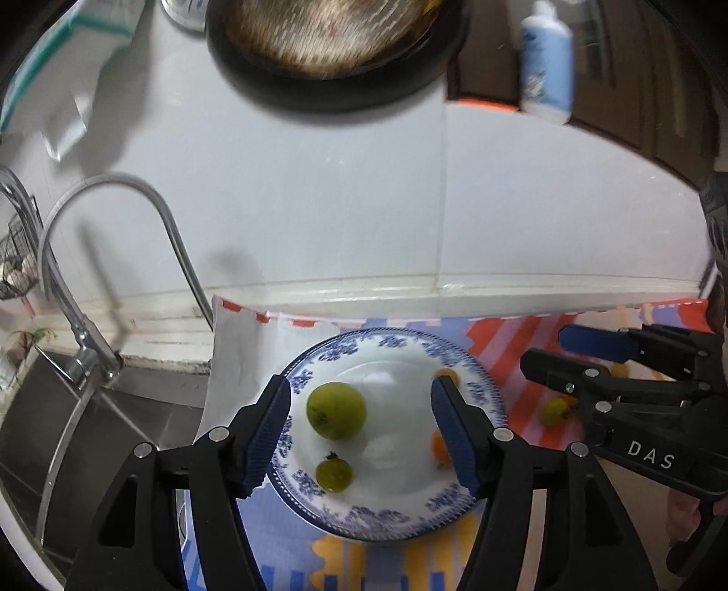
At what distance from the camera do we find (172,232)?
0.175 m

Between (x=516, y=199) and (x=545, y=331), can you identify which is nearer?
(x=516, y=199)

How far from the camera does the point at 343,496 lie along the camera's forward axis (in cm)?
18.1

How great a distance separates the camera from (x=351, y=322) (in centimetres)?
32.6

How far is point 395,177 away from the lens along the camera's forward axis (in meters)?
0.242

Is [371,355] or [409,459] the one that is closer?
[409,459]

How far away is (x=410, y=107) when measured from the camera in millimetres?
197

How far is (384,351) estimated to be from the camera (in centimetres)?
29.8

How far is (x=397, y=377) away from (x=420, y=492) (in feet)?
0.397

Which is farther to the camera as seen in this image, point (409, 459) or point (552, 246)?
point (552, 246)

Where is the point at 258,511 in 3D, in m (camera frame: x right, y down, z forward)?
(-0.083, 0.165, 0.173)

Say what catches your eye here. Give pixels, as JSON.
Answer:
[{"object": "steel sink", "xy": [68, 418]}]

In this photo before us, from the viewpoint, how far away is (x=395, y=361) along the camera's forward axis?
290 millimetres

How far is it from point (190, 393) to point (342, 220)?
275mm

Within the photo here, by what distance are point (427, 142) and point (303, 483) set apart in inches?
12.25

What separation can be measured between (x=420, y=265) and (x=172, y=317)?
35.0 cm

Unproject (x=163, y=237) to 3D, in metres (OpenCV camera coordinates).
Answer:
(-0.247, -0.090, 0.278)

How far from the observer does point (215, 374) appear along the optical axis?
221 mm
